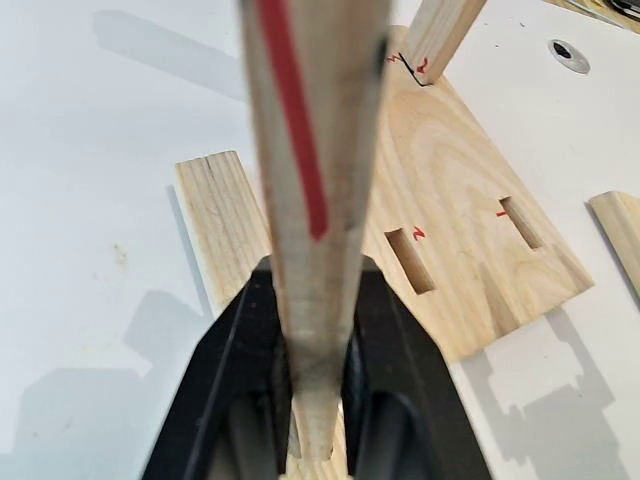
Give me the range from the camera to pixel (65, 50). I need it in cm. around 18.2cm
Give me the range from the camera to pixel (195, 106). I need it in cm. around 18.9cm
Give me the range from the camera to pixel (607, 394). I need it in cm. around 17.9cm
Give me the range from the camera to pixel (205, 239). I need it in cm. around 14.2cm
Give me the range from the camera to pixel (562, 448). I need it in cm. around 15.9cm
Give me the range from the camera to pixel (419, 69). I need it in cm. around 21.3cm
